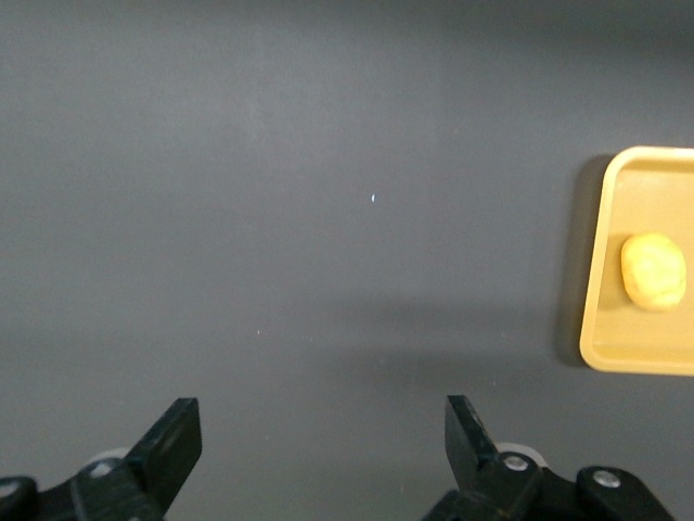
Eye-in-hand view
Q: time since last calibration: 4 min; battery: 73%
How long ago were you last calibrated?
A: I was last calibrated 4 minutes ago.
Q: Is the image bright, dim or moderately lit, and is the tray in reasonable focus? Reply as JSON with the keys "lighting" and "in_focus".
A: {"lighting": "moderate", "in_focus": true}
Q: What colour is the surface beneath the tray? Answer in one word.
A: Grey
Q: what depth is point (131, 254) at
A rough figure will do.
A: 516 mm
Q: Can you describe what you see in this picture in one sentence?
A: A yellow tray holding a rounded yellow object sits at the right of a plain grey surface, with two black gripper fingers at the bottom edge.
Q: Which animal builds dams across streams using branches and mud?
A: The beaver
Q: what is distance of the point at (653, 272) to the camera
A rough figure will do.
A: 461 mm
